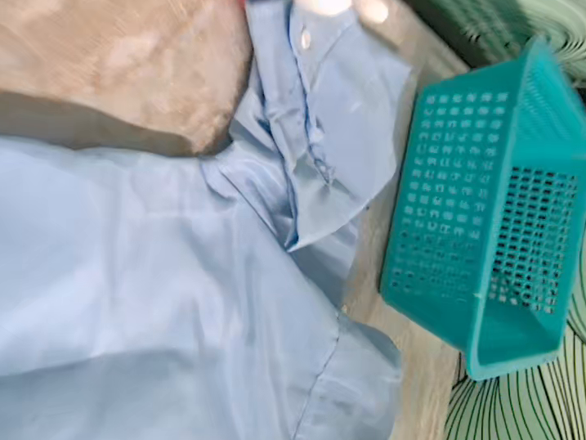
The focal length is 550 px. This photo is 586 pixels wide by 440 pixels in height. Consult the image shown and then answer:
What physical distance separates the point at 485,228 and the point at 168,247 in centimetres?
25.4

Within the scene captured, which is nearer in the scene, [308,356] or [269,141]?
[269,141]

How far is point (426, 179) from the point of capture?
1.609ft

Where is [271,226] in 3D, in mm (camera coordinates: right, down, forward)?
(-15, 4, 356)

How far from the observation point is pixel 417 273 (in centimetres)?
48.4

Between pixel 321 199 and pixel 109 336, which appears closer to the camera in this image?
pixel 109 336

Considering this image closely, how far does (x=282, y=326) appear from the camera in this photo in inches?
14.91

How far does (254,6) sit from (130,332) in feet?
0.587

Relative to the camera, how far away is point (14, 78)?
8.77 inches

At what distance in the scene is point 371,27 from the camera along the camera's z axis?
441 mm

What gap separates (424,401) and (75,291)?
50.8 centimetres

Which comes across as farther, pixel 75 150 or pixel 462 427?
pixel 462 427

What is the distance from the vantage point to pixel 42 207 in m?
0.234

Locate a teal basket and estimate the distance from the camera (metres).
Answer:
[485,221], 0.436 metres

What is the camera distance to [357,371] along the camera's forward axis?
1.451 ft

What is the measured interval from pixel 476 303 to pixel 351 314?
0.352 ft

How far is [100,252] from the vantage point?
265 mm

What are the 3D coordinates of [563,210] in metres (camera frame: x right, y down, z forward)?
(0.338, -0.012, 0.705)
